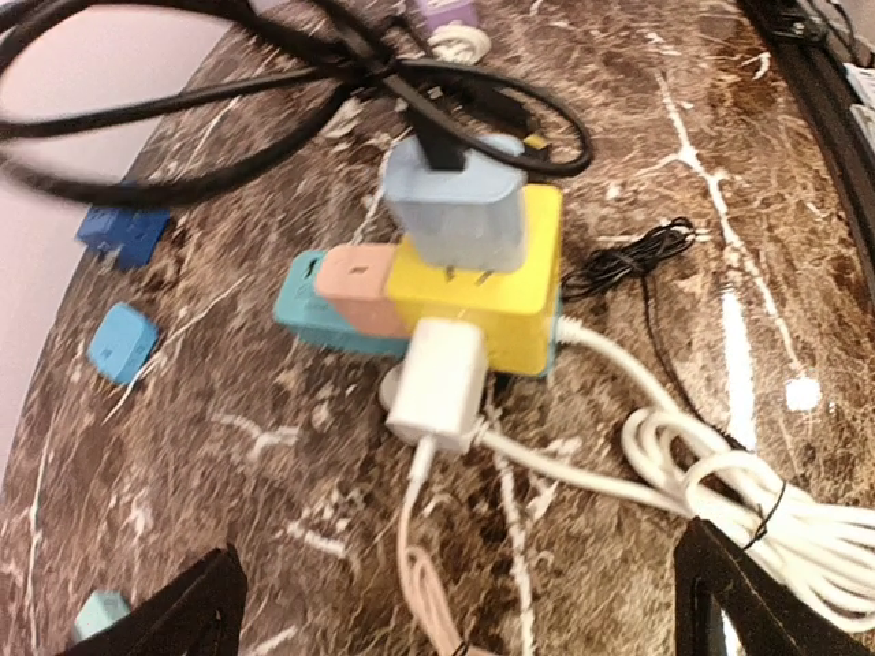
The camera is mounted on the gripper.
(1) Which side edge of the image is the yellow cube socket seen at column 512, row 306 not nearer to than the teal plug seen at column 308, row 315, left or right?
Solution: left
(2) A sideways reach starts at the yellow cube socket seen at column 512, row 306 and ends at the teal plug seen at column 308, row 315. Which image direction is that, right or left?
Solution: left
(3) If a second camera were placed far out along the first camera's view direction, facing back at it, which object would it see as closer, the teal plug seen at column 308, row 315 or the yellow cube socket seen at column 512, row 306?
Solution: the teal plug
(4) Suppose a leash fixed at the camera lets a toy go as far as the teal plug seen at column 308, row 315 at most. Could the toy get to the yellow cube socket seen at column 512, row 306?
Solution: yes
